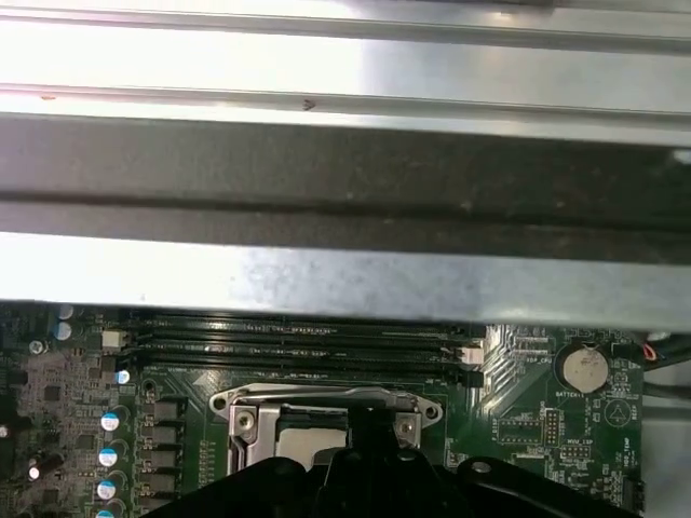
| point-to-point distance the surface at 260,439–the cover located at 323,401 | 3.1 centimetres |
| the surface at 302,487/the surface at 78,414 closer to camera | the surface at 302,487 |
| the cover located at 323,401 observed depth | 18.7 centimetres |
